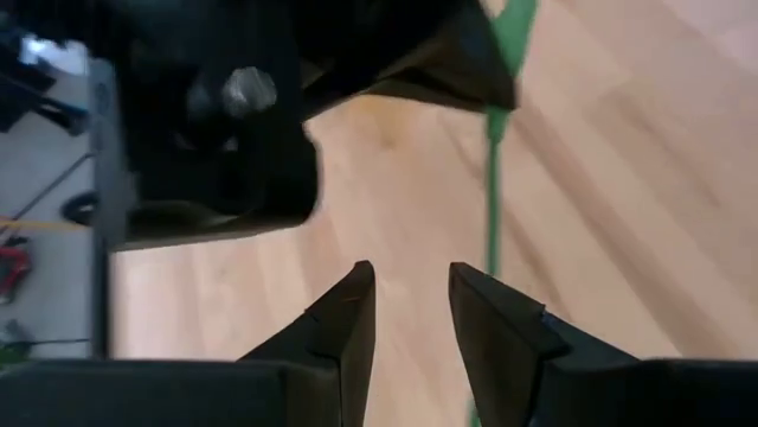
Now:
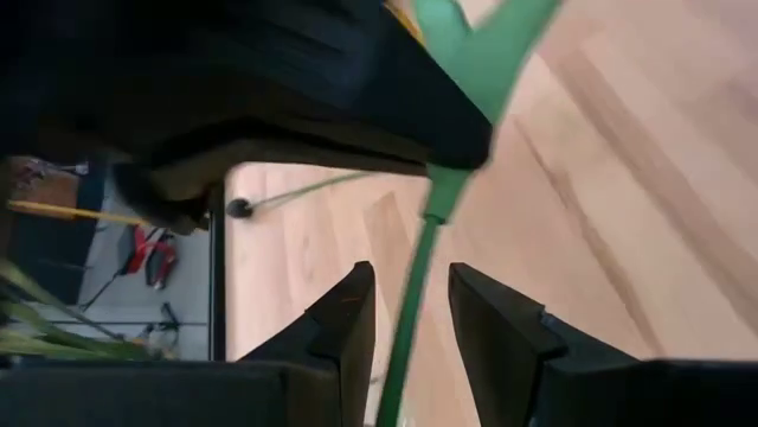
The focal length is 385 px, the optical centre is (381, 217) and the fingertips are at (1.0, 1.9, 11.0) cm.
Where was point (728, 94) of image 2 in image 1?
[617, 103]
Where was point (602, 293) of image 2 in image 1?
[521, 274]
